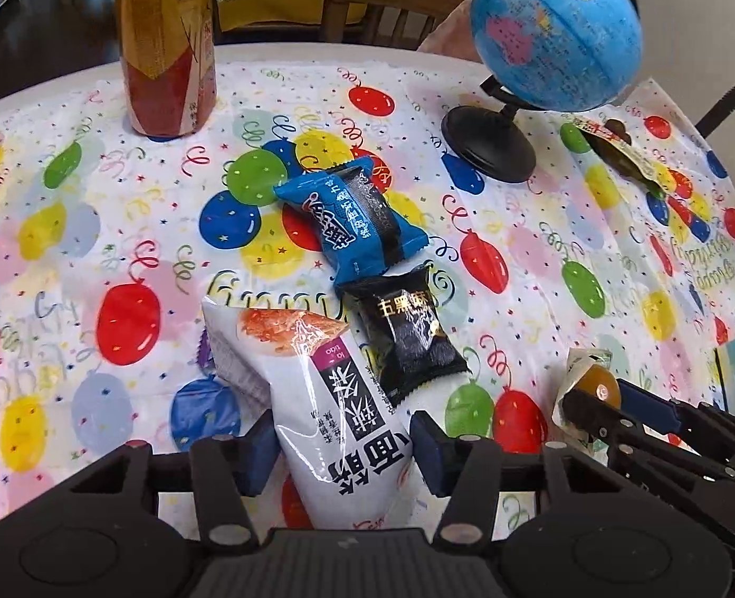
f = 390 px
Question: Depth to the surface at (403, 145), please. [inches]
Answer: It's about 12.2 in away.

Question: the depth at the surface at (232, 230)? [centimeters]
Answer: Its depth is about 23.7 cm.

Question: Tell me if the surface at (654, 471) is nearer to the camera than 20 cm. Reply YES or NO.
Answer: YES

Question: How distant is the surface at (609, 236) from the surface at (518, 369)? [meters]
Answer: approx 0.195 m

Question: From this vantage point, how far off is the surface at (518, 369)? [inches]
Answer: Roughly 9.5 in.

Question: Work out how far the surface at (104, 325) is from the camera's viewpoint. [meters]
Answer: I'd say 0.190 m.

